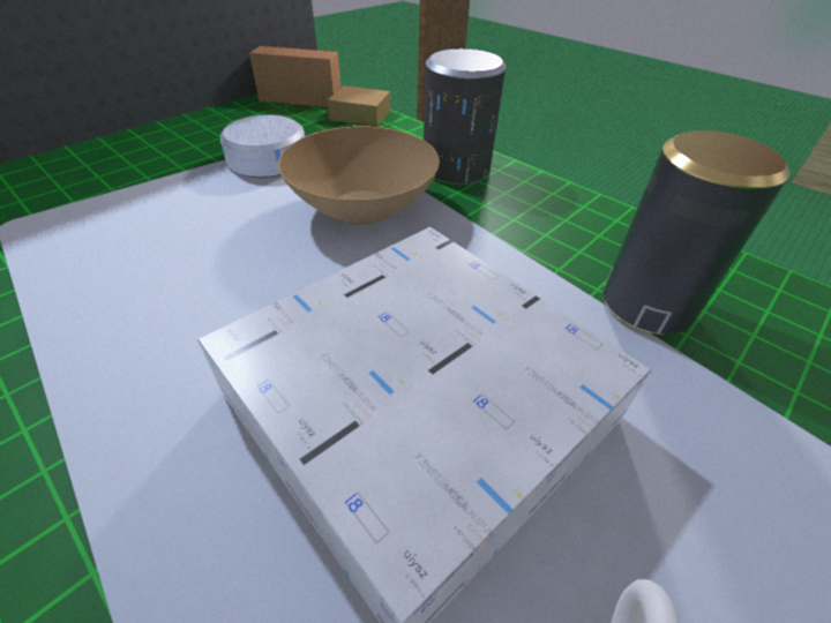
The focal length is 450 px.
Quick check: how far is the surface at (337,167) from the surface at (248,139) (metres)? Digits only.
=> 0.10
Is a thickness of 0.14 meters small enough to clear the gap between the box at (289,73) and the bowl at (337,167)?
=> Yes
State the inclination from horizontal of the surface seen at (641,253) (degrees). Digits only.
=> 90
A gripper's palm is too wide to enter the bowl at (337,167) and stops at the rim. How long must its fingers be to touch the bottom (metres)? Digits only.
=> 0.05
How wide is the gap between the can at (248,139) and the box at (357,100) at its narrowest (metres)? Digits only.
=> 0.09
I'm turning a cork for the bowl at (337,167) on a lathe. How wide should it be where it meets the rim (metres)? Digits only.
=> 0.14
